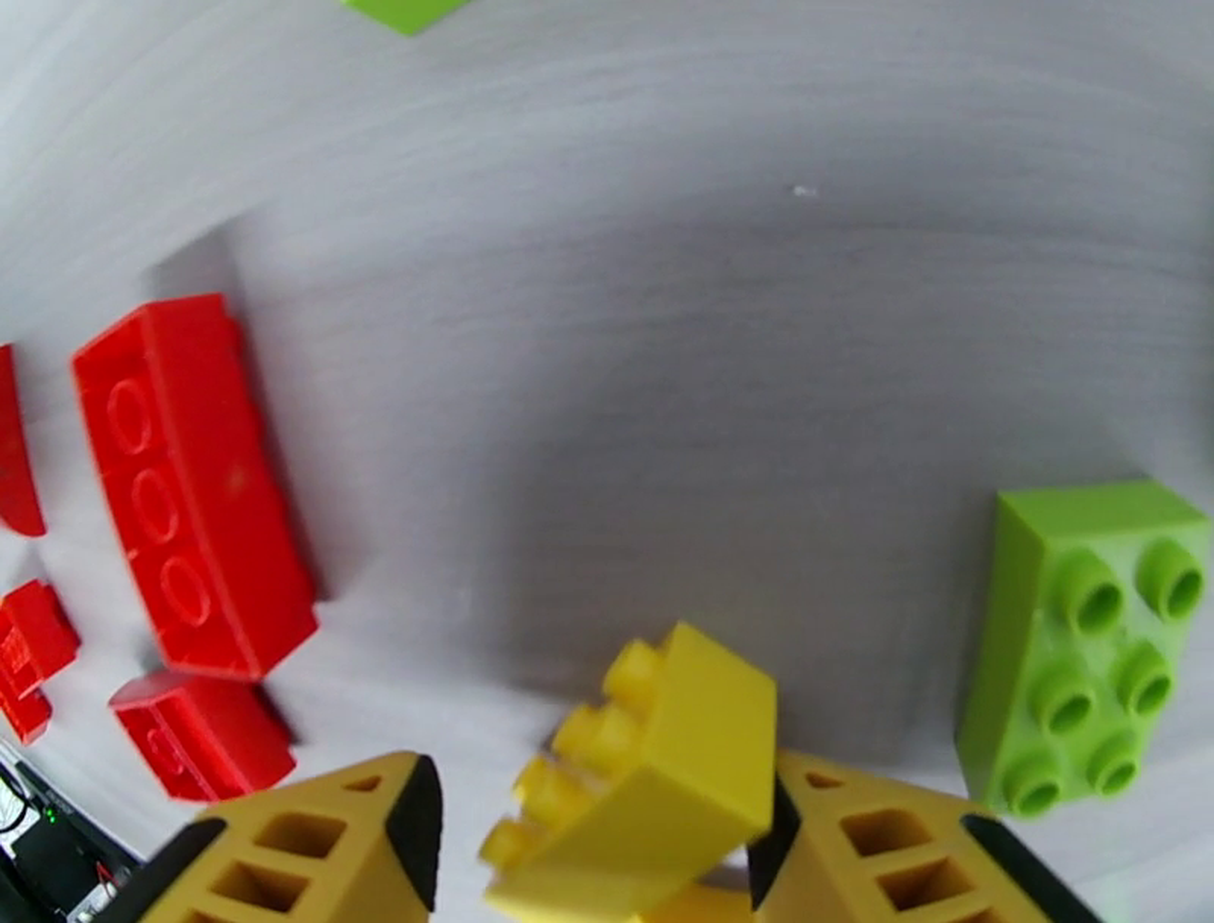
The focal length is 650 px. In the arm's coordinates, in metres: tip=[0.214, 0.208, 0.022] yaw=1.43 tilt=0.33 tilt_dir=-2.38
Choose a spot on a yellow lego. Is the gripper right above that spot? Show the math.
Yellow lego: pixel (654, 781)
Where the gripper would land: (617, 785)
Offset right in the image ≈ 0.009 m
Offset up in the image ≈ 0.021 m
Image right, in the arm's axes = (cos(yaw), sin(yaw)) = (cos(1.43), sin(1.43)) = (0.140, 0.990)
Image up, in the arm's axes = (-sin(yaw), cos(yaw)) = (-0.990, 0.140)
Move = offset right × image right + offset up × image up = 0.009 × (0.140, 0.990) + 0.021 × (-0.990, 0.140) = (-0.020, 0.012) m
New position = tip + move = (0.214, 0.208) + (-0.020, 0.012) = (0.194, 0.220) m
Length of the move = √((-0.020)² + 0.012²) = 0.023 m
Lined up (within 0.02 m)? 0.023 ≥ 0.02, so no
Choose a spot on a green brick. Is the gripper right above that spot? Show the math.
Green brick: pixel (1097, 582)
Where the gripper would land: (617, 785)
Offset right in the image ≈ 0.060 m
Offset up in the image ≈ 0.043 m
Image right, in the arm's axes = (cos(yaw), sin(yaw)) = (cos(1.43), sin(1.43)) = (0.140, 0.990)
Image up, in the arm's axes = (-sin(yaw), cos(yaw)) = (-0.990, 0.140)
Move = offset right × image right + offset up × image up = 0.060 × (0.140, 0.990) + 0.043 × (-0.990, 0.140) = (-0.034, 0.065) m
New position = tip + move = (0.214, 0.208) + (-0.034, 0.065) = (0.180, 0.273) m
Length of the move = √((-0.034)² + 0.065²) = 0.073 m
Lined up (within 0.02 m)? 0.073 ≥ 0.02, so no
